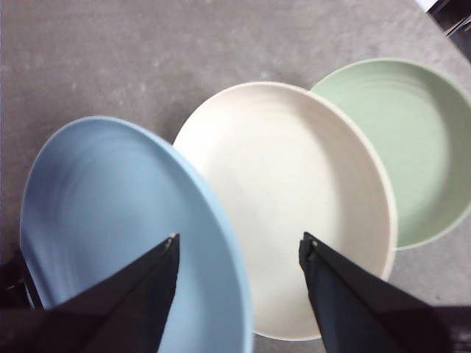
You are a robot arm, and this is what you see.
The pale green plate @ 411,110 lies at roughly 34.8 cm from the camera.
To face the pale green plate @ 411,110 head-on, the hand should translate 17.6 cm to the right and 1.4 cm up.
Measured at the fingertips, my distance to the blue plate @ 110,189 is 12.0 cm.
